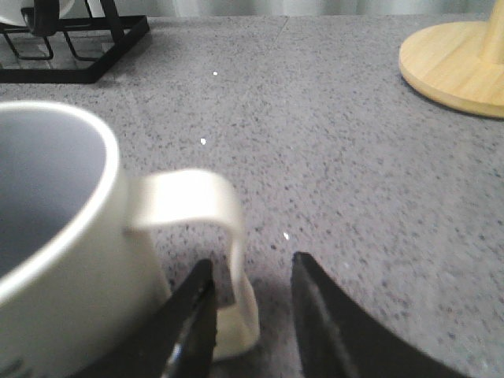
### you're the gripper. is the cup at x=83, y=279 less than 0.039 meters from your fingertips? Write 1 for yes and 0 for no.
0

